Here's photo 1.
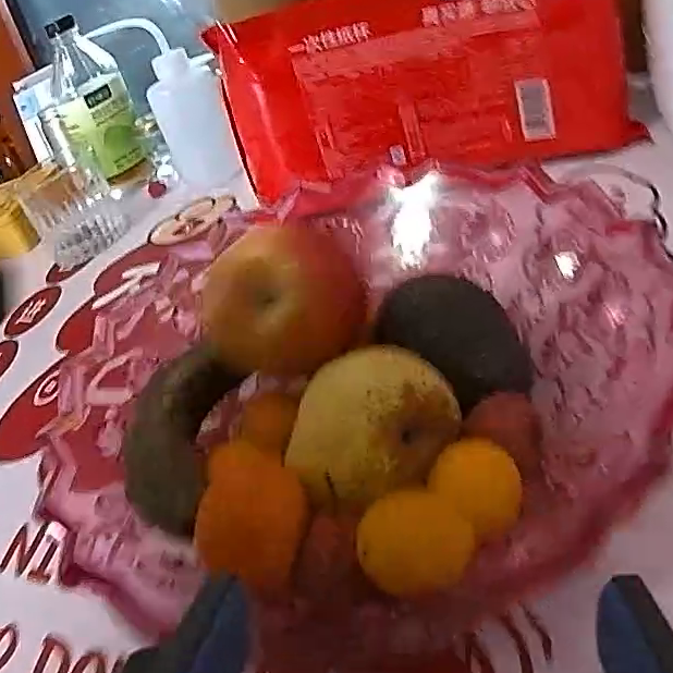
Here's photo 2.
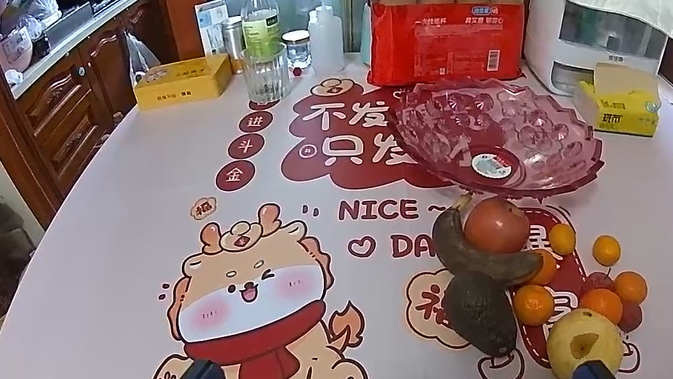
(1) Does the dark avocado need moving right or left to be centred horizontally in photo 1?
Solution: left
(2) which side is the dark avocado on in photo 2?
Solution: right
